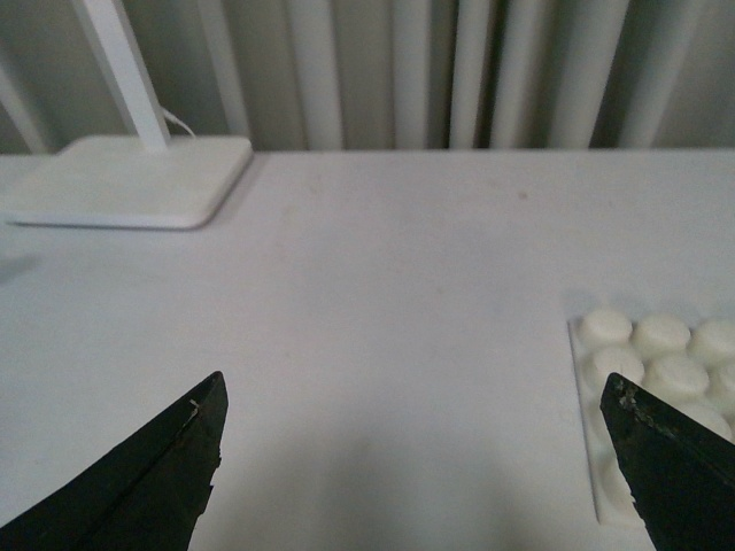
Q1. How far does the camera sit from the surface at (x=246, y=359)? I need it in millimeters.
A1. 296 mm.

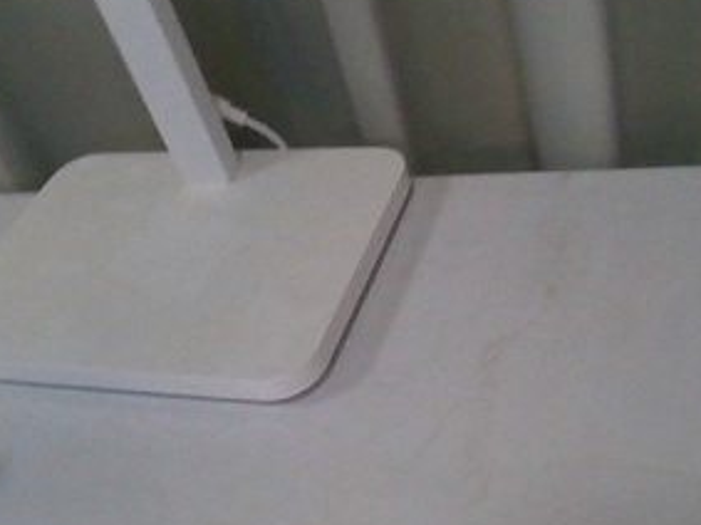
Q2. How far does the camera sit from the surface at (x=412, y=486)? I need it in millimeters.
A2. 363 mm.

